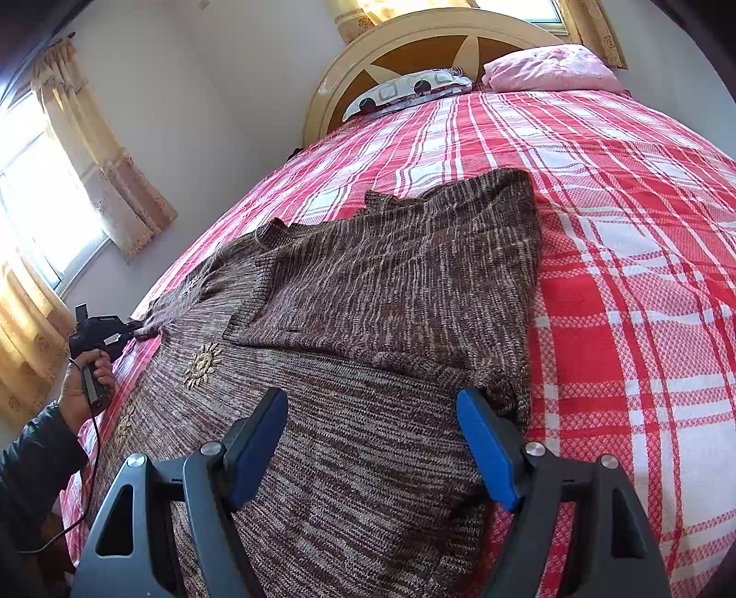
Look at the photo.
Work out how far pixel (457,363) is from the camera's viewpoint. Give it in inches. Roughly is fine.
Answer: 5 inches
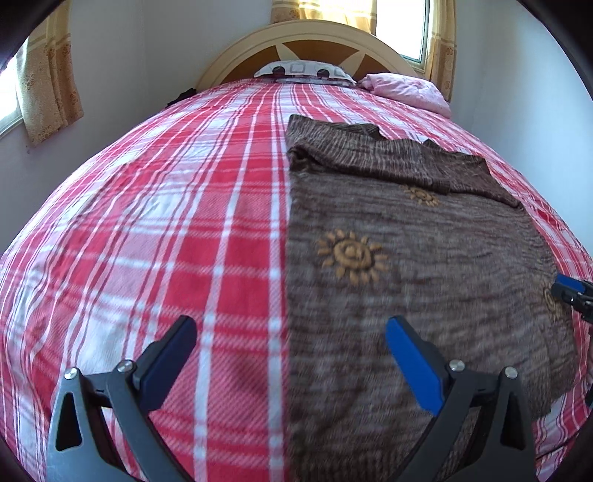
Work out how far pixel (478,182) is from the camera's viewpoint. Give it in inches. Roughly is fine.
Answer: 11 inches
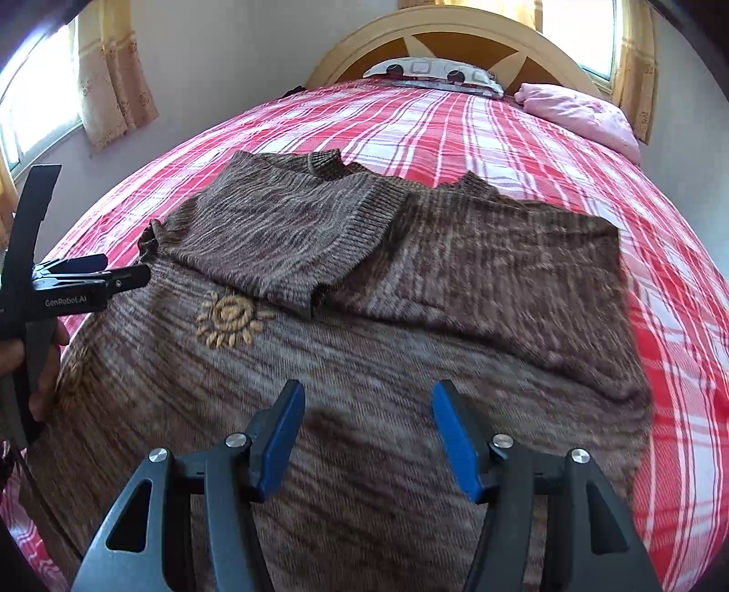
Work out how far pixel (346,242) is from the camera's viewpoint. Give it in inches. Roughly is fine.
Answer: 7 inches
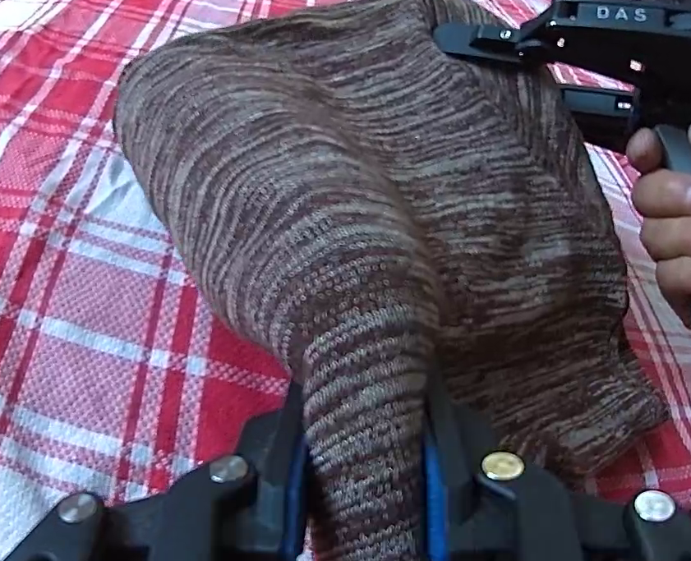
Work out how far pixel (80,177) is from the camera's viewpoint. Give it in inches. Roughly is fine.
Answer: 9 inches
